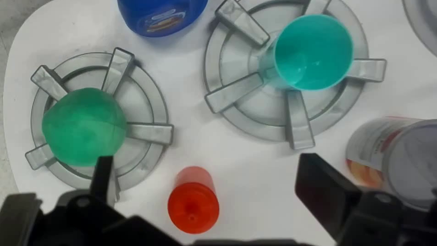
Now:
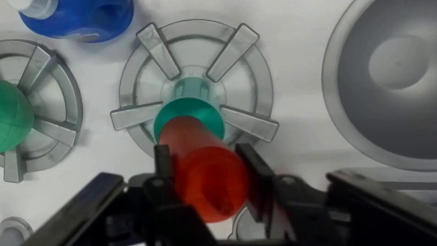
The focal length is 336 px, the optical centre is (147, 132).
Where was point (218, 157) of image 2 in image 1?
moved
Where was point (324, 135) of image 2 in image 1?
[427, 66]
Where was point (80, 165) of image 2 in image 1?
[175, 169]
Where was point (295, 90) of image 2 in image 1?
[383, 29]
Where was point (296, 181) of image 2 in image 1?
on the gripper
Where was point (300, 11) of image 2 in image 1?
out of view
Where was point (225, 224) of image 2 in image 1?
hidden
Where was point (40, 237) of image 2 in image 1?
on the gripper
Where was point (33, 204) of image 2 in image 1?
hidden
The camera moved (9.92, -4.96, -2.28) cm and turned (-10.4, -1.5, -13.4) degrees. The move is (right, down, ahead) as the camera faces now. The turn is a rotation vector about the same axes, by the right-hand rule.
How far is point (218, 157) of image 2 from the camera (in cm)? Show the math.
Match in image 1: it moved, so can't triangulate
Estimated depth: about 14.1 cm
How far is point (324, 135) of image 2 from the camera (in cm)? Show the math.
Match in image 1: (427, 66)
Lens distortion: small
Corrected for the turn = (427, 66) rotated by (10.4, 1.5, 13.4) degrees = (468, 72)
Shift in x = 468 - 324 = 144 px
Pixels from centre = 468 - 147 = 321 px
Depth = (focal length * move right - pixels from centre * move ahead) / shift = (336 * 9.92 - 321 * (-2.28)) / 144 = (3333.12 - (-731.88)) / 144 = 4065 / 144 = 28.2 cm
